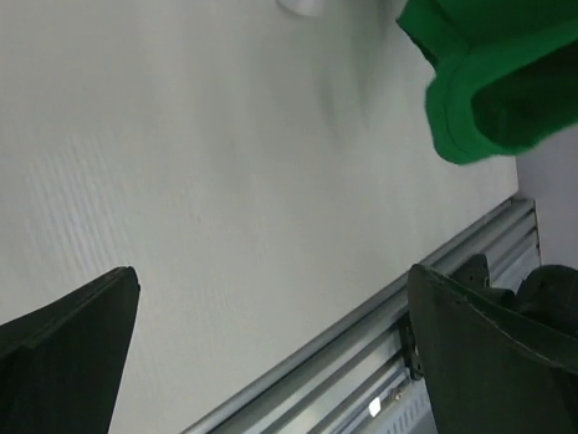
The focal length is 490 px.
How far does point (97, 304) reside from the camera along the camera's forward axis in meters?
0.12

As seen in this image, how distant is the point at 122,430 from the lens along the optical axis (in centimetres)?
27.3

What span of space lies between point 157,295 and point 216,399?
88 mm

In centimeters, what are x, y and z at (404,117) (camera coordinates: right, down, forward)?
(11.5, -9.9, 49.0)

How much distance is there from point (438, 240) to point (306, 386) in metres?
0.24

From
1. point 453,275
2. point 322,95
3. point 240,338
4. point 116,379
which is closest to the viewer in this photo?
point 116,379

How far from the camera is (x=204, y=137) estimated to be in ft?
1.02

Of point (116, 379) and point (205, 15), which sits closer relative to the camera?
point (116, 379)

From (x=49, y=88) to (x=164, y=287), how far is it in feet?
0.42

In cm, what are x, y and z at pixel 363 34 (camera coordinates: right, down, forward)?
(6.7, -16.4, 43.7)

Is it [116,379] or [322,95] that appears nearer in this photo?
[116,379]

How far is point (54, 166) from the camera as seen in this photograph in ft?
0.80

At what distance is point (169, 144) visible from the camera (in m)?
0.29

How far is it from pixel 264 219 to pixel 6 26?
19.6 cm

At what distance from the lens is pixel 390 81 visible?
469 mm

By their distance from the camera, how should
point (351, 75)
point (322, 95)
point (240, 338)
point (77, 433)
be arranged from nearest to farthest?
point (77, 433) → point (240, 338) → point (322, 95) → point (351, 75)

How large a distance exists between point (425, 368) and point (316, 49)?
312 millimetres

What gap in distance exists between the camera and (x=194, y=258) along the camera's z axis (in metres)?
0.31

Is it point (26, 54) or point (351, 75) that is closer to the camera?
point (26, 54)

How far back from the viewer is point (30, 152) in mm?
235

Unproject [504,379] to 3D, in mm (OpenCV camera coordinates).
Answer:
(38, 29, 88)

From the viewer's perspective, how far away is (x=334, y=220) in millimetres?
412

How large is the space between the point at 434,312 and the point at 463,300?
15 mm
